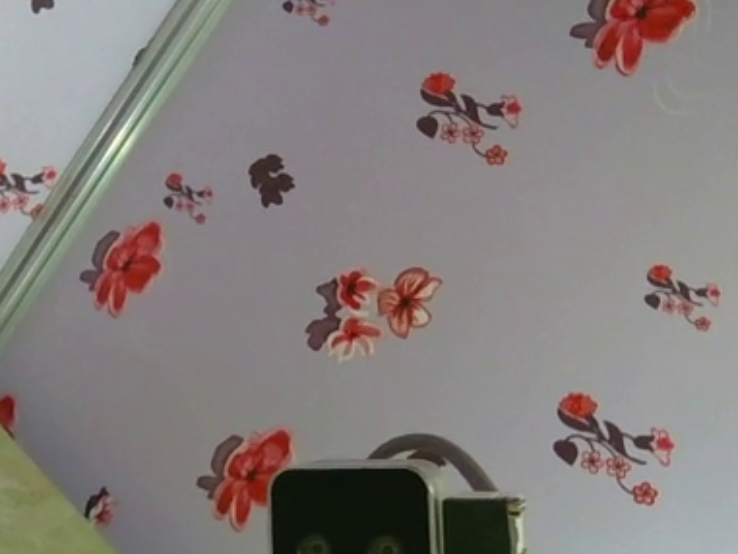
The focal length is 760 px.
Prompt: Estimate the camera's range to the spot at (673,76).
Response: 28.9 in

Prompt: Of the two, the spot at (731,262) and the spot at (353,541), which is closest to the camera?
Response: the spot at (353,541)

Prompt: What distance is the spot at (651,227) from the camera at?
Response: 28.3 in

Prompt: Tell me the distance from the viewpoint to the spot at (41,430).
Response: 33.3 in

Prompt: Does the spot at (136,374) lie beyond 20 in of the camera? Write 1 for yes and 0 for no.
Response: 1

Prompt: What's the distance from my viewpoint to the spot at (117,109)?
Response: 33.3 in

